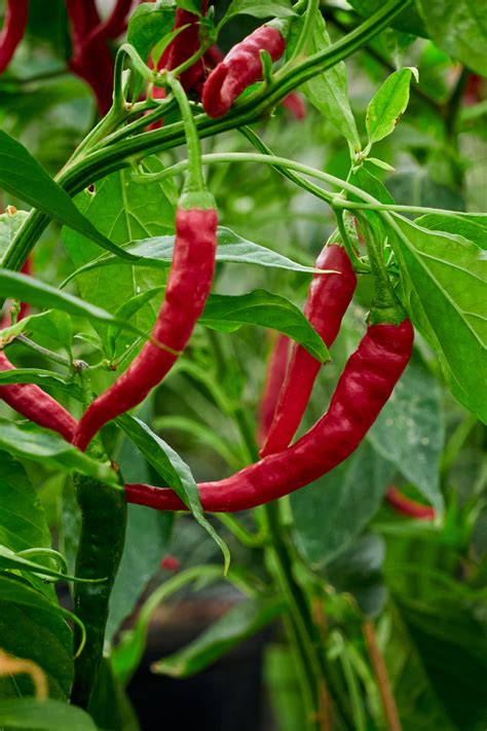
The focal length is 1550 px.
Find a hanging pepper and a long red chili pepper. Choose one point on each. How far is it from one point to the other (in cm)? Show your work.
Hanging pepper: pixel (176, 294), depth ≈ 60.8 cm
Long red chili pepper: pixel (319, 440), depth ≈ 69.3 cm
Gap across the image ≈ 8.6 cm
Depth gap = 69.3 − 60.8 = 8.5 cm
Total distance = √(gap across the image² + depth gap²) = √(8.6² + 8.5²) = 12.1 cm
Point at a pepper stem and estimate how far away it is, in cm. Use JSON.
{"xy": [194, 153], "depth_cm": 60.6}
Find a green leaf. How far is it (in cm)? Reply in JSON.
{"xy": [225, 255], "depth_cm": 65.7}
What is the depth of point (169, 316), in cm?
61.3
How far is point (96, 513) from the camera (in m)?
0.681
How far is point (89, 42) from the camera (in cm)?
91.1
